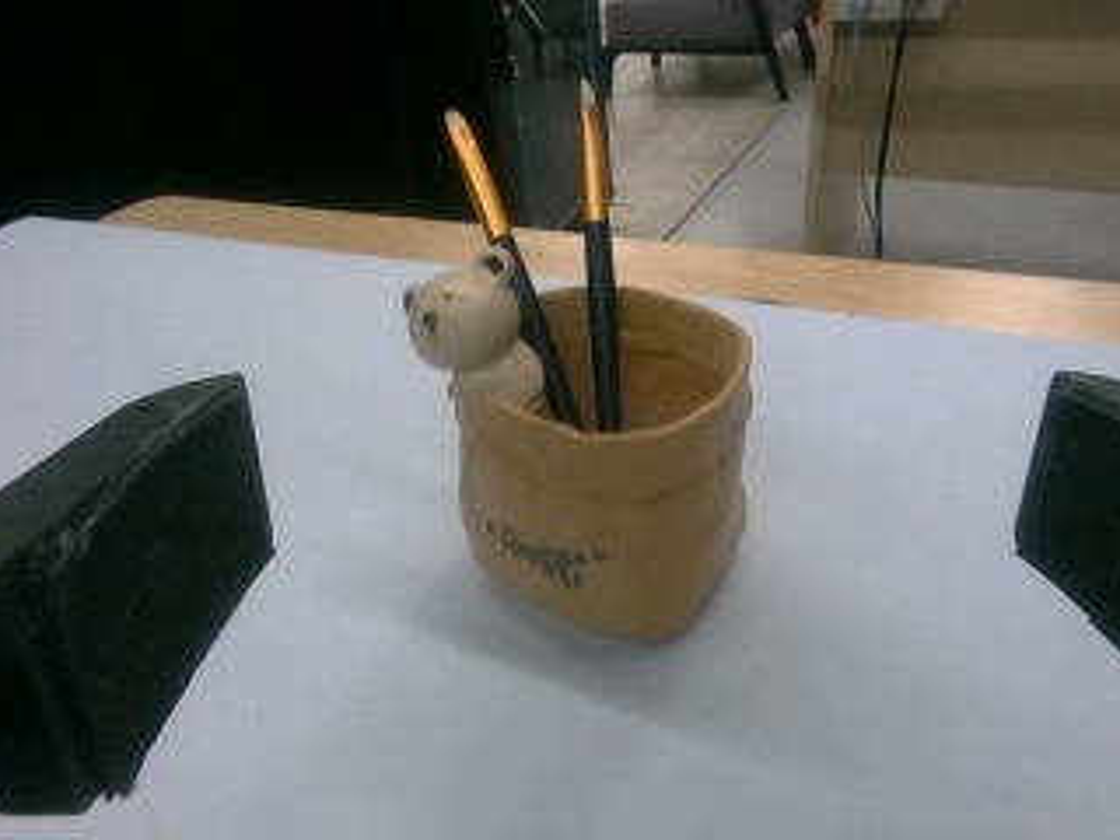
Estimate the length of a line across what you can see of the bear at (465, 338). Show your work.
Real size ~ 2.4 cm
Edge pixels: (418, 351), (516, 325)
Size in the image = sqrt((516 - 418)**2 + (351 - 325)**2) = 101 px
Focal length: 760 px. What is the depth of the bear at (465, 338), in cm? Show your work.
Distance = focal length * real size / size in the image = 760 * 2.4 / 101 = 18.1 cm
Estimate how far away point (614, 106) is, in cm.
324.2
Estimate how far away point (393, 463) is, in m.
0.293
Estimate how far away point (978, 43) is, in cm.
124.2
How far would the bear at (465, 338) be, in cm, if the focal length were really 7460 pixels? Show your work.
Distance = focal length * real size / size in the image = 7460 * 2.4 / 101 = 177.3 cm
